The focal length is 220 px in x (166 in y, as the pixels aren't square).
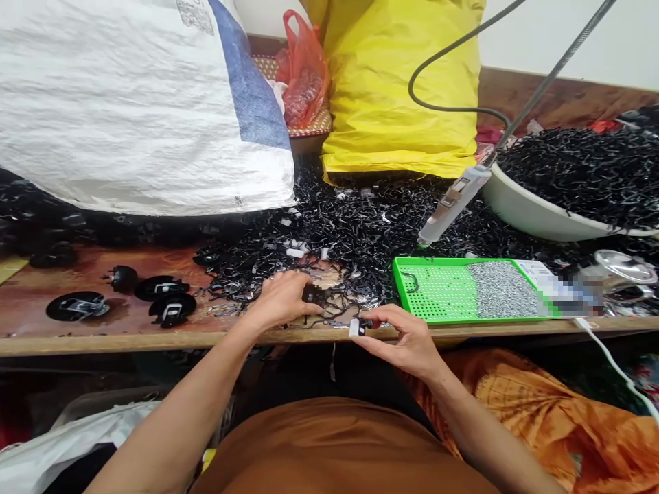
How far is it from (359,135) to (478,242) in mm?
414

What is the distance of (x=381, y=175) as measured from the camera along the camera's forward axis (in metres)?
0.480

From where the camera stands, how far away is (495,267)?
39.0 centimetres

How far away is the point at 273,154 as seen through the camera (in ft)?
1.250

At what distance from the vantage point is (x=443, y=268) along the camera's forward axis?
0.404 m

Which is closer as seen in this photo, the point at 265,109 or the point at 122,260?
the point at 265,109

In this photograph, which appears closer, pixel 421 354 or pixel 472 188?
pixel 421 354

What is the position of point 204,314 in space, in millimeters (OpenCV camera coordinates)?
(-180, 130, 337)

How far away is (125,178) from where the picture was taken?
0.302 meters

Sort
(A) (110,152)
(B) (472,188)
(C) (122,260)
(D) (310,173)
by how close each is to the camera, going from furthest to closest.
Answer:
(D) (310,173)
(C) (122,260)
(A) (110,152)
(B) (472,188)

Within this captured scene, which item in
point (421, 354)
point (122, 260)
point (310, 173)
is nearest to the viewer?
point (421, 354)

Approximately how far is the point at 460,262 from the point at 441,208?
0.191 meters

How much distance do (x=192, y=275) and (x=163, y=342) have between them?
0.129m

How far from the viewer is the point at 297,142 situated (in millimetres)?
585

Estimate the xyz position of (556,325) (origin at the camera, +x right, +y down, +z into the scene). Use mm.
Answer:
(379, 173, 336)

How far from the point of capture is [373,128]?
45.4cm

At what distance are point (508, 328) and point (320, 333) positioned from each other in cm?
29.8

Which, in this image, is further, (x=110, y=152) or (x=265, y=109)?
(x=265, y=109)

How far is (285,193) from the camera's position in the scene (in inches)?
14.60

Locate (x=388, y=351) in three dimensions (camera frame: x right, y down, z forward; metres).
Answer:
(0.064, 0.147, 0.230)

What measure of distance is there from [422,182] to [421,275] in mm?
270

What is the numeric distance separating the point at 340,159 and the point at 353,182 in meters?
0.067

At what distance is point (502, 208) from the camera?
1.579 feet
